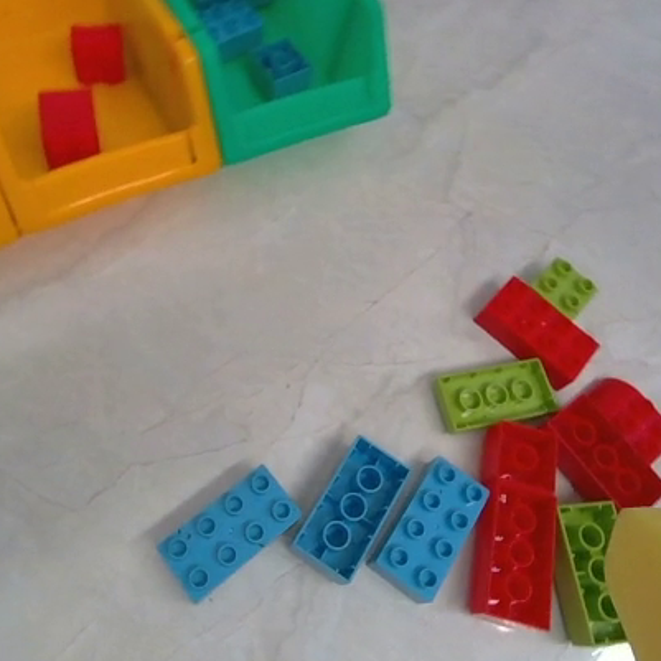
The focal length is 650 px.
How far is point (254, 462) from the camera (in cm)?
33.7
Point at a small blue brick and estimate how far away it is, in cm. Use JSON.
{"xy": [422, 548], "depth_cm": 30.9}
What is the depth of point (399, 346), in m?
0.377
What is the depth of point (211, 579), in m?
0.291
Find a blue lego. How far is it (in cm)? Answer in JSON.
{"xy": [231, 20], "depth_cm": 44.5}
